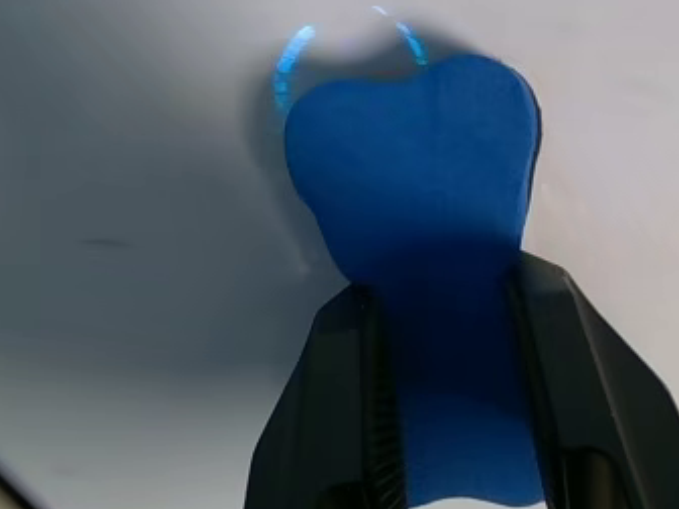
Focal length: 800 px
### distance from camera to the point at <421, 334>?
13.3 cm

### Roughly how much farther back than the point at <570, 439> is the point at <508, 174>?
3.8 cm

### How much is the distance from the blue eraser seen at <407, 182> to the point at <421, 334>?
2.6 cm

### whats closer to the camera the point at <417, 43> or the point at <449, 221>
The point at <449, 221>

